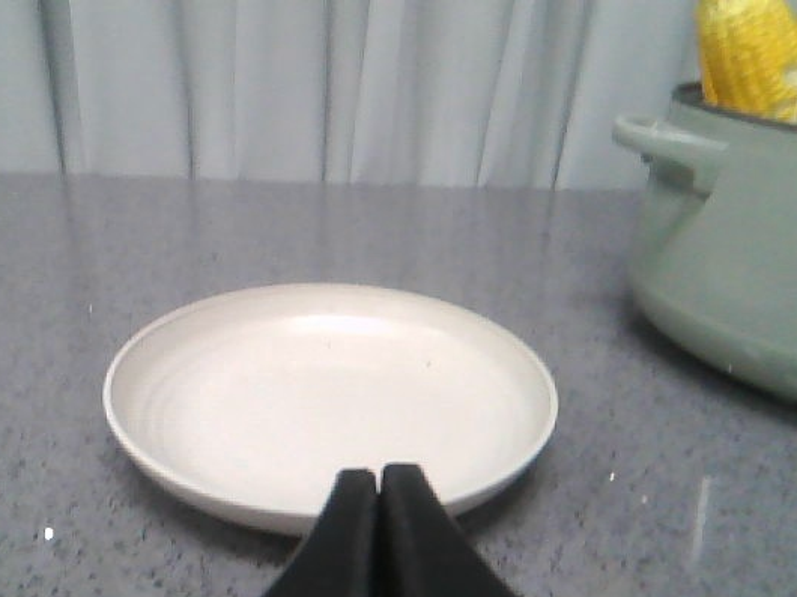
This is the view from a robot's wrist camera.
the white plate near (257, 391) left or right of hand: Left.
gripper lateral delta to the pot near (751, 263): Right: 7.1 inches.
gripper advance to level with the white plate near (257, 391): 8.6 inches.
